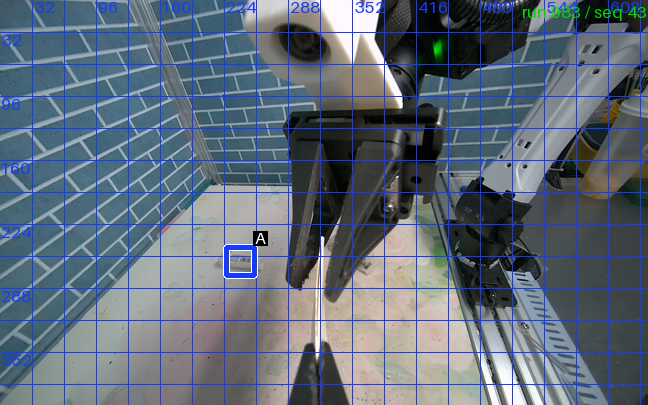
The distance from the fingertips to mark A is 0.43 metres.
